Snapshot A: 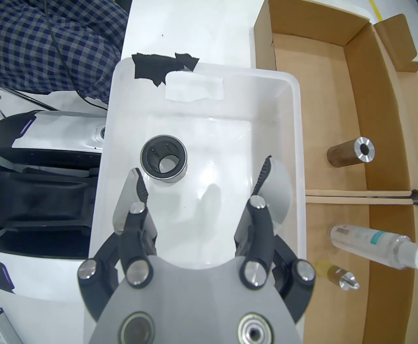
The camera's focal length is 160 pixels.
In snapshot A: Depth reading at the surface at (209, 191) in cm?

24.0 cm

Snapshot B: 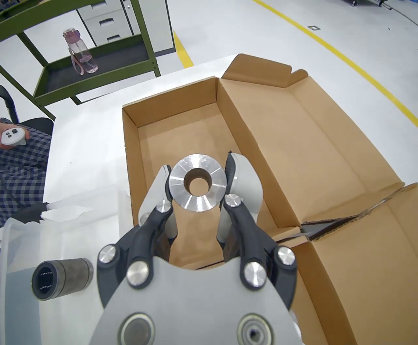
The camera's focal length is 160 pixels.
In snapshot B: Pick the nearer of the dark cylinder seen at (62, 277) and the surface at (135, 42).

the dark cylinder seen at (62, 277)

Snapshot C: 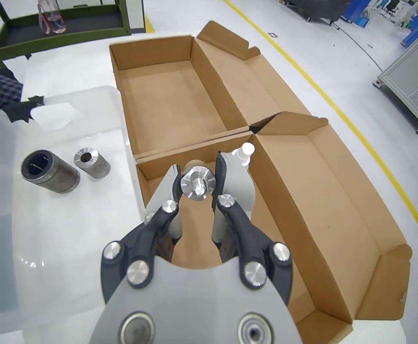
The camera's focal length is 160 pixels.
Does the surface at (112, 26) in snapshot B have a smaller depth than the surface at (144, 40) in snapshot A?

no

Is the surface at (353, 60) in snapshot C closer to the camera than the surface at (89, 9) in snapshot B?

no

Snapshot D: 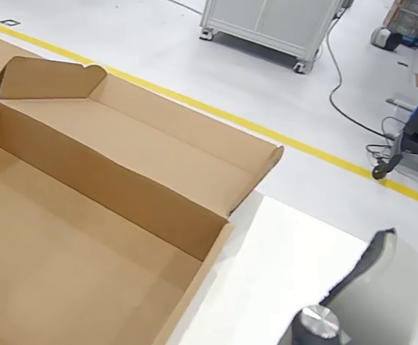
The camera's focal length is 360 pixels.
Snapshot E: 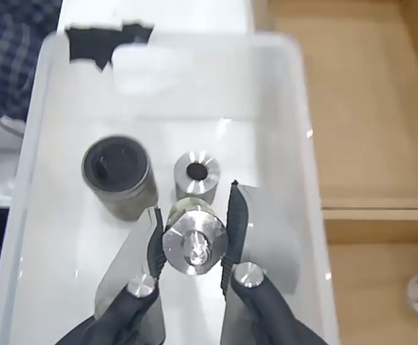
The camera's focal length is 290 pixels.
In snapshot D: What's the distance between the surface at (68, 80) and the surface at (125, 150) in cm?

19.1 cm

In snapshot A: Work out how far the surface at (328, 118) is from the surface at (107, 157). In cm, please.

34.9 cm

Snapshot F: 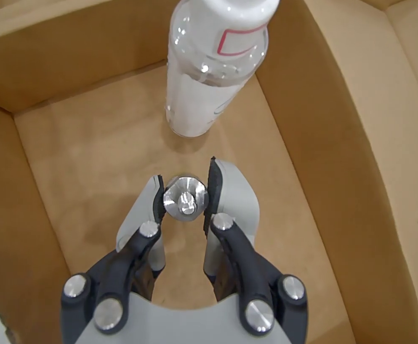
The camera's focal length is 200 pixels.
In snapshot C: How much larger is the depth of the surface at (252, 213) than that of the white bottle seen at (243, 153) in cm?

11.1 cm

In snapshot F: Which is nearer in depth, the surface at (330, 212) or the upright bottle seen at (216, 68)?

the upright bottle seen at (216, 68)

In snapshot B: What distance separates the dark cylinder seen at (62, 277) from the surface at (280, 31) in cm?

242.4 cm

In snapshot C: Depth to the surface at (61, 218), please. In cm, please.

25.5 cm

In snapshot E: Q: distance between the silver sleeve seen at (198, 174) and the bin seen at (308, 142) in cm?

9.4 cm

